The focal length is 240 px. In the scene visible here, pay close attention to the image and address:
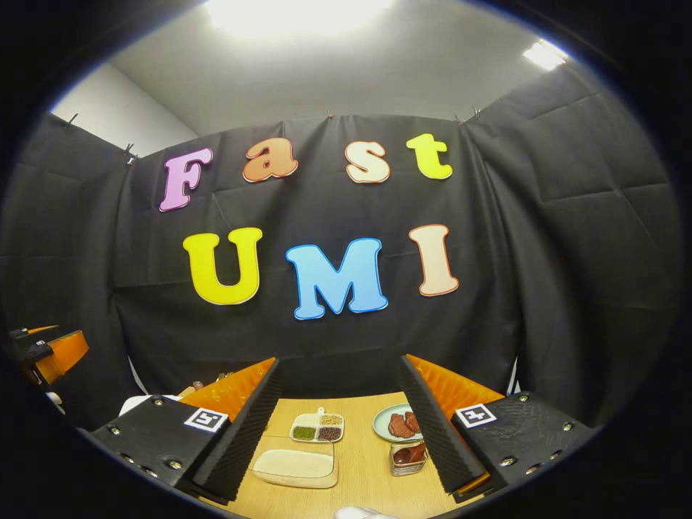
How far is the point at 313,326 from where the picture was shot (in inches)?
31.29

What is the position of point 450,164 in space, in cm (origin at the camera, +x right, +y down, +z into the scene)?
(50.0, -51.0, 94.0)

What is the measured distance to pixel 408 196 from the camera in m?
0.89

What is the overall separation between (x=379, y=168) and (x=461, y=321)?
0.78m

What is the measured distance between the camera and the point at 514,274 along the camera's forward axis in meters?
0.76

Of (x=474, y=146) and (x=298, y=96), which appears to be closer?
(x=474, y=146)

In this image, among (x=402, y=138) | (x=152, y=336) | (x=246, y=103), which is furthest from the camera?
(x=246, y=103)

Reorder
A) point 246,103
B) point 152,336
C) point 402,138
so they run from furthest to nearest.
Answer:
point 246,103 > point 402,138 > point 152,336

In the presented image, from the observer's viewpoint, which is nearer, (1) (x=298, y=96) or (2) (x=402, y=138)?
(2) (x=402, y=138)

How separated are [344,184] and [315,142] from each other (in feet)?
0.92

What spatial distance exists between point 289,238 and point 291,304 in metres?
0.27

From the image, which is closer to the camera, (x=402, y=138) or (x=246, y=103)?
(x=402, y=138)

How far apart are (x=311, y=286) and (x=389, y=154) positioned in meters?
0.72

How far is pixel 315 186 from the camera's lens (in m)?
0.86

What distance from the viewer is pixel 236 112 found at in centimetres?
171.9

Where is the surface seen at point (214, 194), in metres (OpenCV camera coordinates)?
(-0.540, -0.306, 0.817)

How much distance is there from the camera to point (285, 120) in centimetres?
90.3

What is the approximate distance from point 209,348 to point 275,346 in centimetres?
29.0

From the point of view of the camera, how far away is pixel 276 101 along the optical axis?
5.627 feet

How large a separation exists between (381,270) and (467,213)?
479 mm

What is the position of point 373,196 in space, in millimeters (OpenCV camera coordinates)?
(110, -280, 877)

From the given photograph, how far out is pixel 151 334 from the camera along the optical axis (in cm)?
68.8

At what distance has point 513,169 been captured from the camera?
0.76 meters
